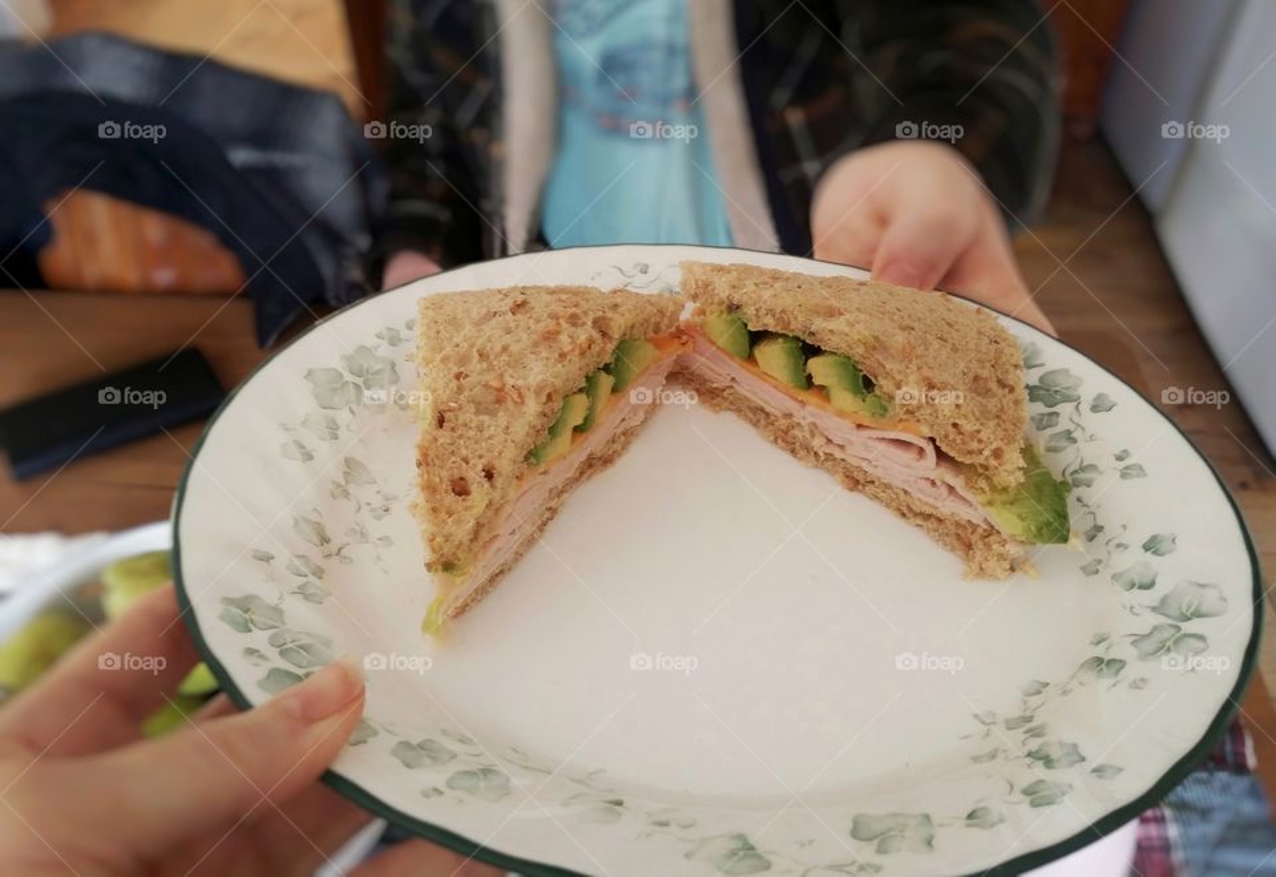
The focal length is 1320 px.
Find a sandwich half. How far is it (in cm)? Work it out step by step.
Position in the image: (883, 400)
Endpoints: (683, 275), (1069, 528)
Apparent size = √((1069 − 683)² + (528 − 275)²) = 462 px
Physical size ≈ 11.2 cm
Depth = focal length × physical size ÷ apparent size = 1320 × 11.2 ÷ 462 = 32.0 cm
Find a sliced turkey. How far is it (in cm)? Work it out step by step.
Position in the image: (846, 433)
Endpoints: (686, 351), (992, 524)
Apparent size = √((992 − 686)² + (524 − 351)²) = 352 px
Physical size ≈ 8.7 cm
Depth = focal length × physical size ÷ apparent size = 1320 × 8.7 ÷ 352 = 32.6 cm
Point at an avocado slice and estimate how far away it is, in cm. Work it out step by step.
Position in the image: (1032, 505)
Endpoints: (1025, 443), (1044, 544)
Apparent size = √((1044 − 1025)² + (544 − 443)²) = 103 px
Physical size ≈ 2.3 cm
Depth = focal length × physical size ÷ apparent size = 1320 × 2.3 ÷ 103 = 29.5 cm
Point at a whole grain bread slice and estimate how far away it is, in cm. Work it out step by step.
Position in the image: (895, 352)
Endpoints: (685, 262), (1025, 416)
Apparent size = √((1025 − 685)² + (416 − 262)²) = 373 px
Physical size ≈ 8.9 cm
Depth = focal length × physical size ÷ apparent size = 1320 × 8.9 ÷ 373 = 31.5 cm
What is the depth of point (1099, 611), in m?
0.292
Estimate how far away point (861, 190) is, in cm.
40.5
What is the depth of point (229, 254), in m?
0.395
